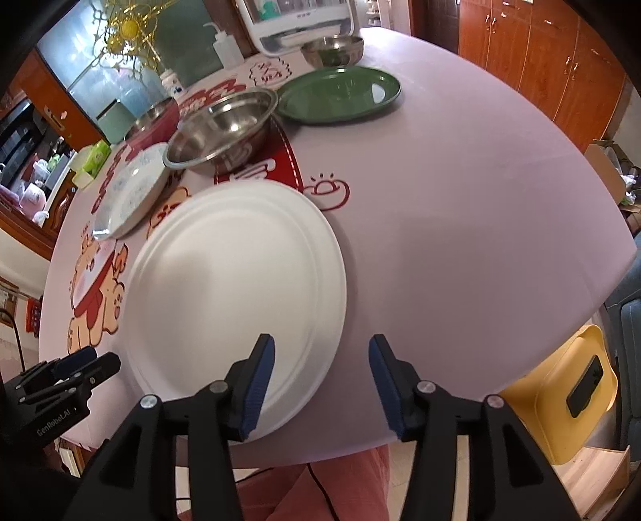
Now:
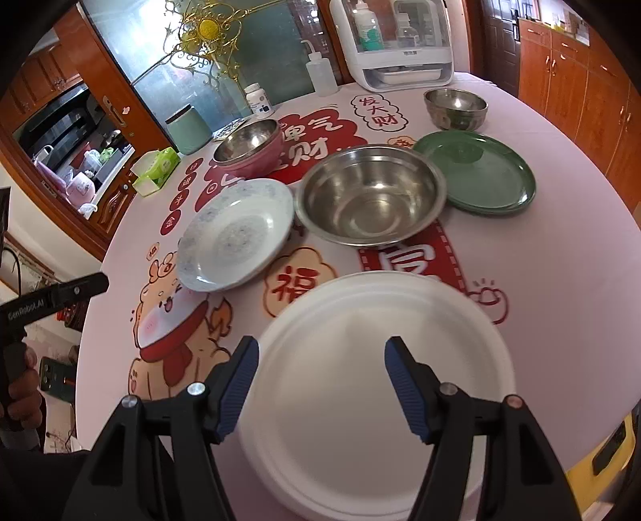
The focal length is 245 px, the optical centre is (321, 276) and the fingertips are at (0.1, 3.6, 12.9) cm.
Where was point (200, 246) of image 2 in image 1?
[112, 210]
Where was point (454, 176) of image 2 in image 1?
[310, 101]
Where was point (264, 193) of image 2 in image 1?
[157, 156]
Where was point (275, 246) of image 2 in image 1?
[151, 189]
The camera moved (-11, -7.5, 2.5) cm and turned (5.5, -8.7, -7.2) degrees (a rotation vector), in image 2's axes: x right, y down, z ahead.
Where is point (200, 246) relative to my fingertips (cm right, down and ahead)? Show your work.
Same point in image 1: (112, 210)
Lens distortion: too large to triangulate
Estimated depth ≈ 31.8 cm
Right of the camera ≈ -17.4 cm
Down from the camera ≈ -4.2 cm
From the fingertips = (right, down, depth) - fingertips = (-17.4, -4.2, 31.8) - (0.1, 3.6, 12.9) = (-17.5, -7.8, 18.9) cm
Between the fingers? no
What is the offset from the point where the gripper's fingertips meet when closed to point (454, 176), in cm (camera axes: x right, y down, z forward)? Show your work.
Same point in image 1: (310, 101)
Lens distortion: too large to triangulate
Estimated depth ≈ 25.9 cm
Right of the camera ≈ 16.8 cm
Down from the camera ≈ -12.6 cm
From the fingertips = (right, down, depth) - fingertips = (16.8, -12.6, 25.9) - (0.1, 3.6, 12.9) = (16.7, -16.2, 13.0) cm
Between the fingers? no
